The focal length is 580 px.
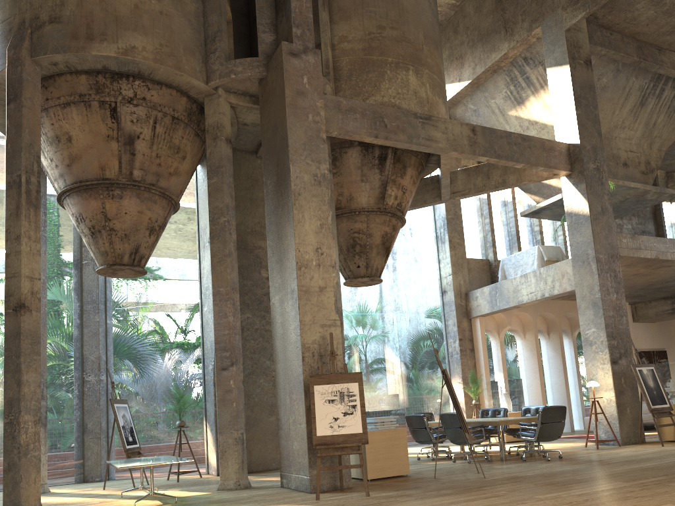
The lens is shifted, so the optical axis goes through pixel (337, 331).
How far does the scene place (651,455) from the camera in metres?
9.21

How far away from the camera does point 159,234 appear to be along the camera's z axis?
396 inches

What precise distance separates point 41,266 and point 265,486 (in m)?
5.93

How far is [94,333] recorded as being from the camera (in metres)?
11.9

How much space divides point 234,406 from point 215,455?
8.62ft

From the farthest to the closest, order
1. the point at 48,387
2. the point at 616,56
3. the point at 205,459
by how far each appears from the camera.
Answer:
the point at 48,387 → the point at 205,459 → the point at 616,56

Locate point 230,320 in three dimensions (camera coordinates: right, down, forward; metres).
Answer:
(-1.66, -0.17, 8.97)

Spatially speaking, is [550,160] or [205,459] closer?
[550,160]

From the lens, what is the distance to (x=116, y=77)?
875 cm

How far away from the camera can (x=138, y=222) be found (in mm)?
9521

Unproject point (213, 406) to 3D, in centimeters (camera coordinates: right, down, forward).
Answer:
(-239, 144, 1116)

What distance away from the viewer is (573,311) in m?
17.3

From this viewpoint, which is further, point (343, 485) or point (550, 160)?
point (550, 160)

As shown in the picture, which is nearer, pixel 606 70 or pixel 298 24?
pixel 298 24

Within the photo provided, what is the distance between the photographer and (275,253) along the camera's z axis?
8763 mm

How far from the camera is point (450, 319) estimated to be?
1595 centimetres

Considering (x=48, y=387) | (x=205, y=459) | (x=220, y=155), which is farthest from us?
(x=48, y=387)

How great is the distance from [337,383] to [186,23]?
6.19m

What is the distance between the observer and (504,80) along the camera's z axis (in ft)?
48.7

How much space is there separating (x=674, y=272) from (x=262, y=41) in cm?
1122

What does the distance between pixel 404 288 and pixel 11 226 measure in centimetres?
5064

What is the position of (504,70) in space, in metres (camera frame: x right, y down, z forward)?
(4.23, -6.62, 14.67)

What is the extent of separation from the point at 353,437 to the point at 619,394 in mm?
6760
